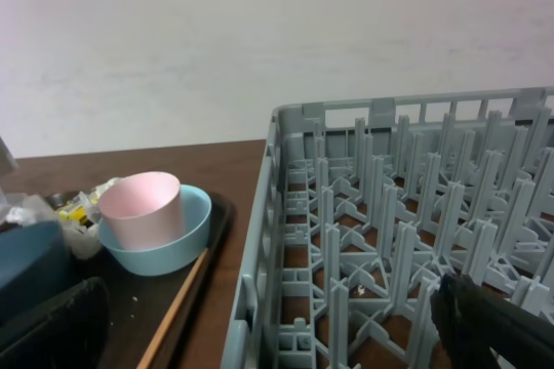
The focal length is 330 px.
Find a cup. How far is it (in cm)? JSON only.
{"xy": [140, 204], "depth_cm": 34.0}
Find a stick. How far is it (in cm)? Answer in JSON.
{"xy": [156, 342], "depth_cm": 26.4}
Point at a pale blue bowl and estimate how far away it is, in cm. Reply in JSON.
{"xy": [160, 260], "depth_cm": 31.2}
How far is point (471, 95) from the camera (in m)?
0.409
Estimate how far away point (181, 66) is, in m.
0.570
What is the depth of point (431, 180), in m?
0.330
